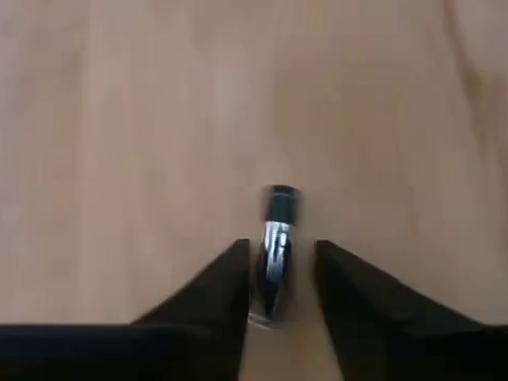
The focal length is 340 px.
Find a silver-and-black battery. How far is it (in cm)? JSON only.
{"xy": [271, 285], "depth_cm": 10.2}
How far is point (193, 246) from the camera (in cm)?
11.1
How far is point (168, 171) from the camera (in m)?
0.120
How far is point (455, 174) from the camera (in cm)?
10.4
